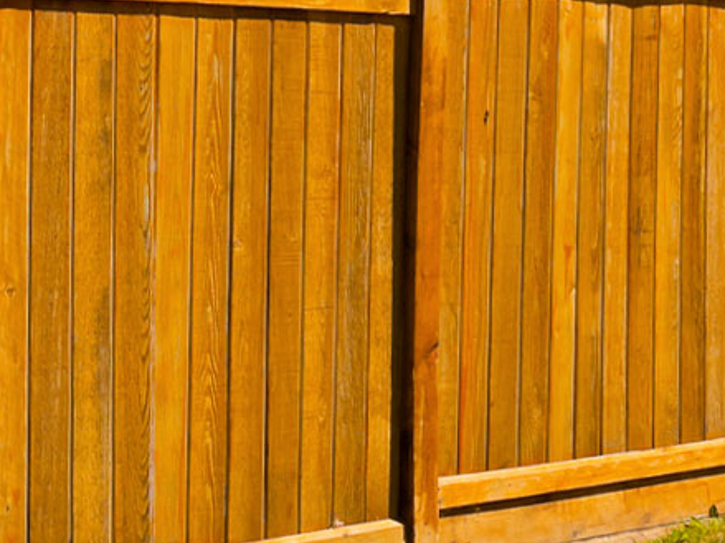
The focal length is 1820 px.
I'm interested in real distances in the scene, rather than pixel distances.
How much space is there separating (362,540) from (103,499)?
1.02 meters

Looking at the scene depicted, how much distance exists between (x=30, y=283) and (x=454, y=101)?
1756 mm

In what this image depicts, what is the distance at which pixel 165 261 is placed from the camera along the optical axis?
5.34 metres

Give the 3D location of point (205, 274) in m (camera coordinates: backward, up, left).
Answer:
(-5.44, -0.01, 0.47)

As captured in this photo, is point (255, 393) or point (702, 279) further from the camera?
point (702, 279)

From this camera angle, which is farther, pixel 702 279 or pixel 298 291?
pixel 702 279

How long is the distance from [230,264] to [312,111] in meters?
0.57

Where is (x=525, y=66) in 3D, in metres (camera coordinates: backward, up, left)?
(-6.38, 0.72, -0.57)

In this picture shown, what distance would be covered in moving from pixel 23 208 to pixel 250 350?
91cm

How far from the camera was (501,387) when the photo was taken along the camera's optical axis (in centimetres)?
636

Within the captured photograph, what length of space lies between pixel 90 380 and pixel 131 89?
2.78 ft

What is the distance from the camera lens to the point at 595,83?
6621 millimetres

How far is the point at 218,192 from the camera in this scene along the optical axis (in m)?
5.47

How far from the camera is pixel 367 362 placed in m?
5.90

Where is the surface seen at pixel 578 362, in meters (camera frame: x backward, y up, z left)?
(-6.62, -0.33, -0.78)

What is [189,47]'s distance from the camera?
5.37m

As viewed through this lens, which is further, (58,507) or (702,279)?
(702,279)

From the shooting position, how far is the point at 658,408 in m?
6.92

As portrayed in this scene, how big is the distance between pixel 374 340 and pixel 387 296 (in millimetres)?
154

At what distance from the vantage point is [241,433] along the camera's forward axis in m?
5.55

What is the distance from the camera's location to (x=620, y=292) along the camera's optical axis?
6.74 m
